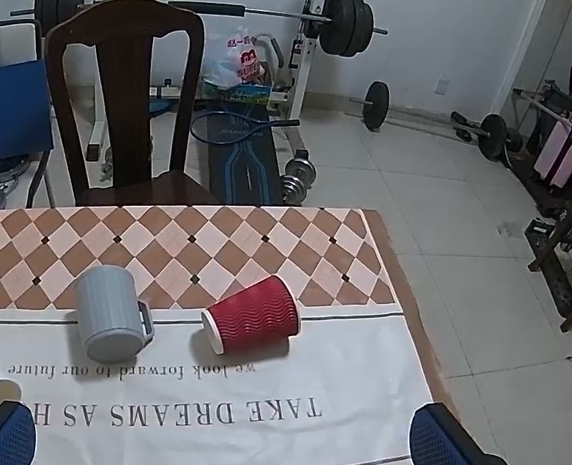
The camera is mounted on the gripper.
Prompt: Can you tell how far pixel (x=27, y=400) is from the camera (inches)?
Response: roughly 18.7 in

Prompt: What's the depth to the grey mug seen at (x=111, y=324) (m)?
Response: roughly 0.505 m

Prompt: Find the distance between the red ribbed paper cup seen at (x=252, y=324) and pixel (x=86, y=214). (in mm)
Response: roughly 373 mm

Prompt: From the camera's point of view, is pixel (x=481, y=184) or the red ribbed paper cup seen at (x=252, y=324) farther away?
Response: pixel (x=481, y=184)

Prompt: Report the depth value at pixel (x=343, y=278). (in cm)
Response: roughly 74.3 cm

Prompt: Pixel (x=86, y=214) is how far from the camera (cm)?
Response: roughly 72.6 cm

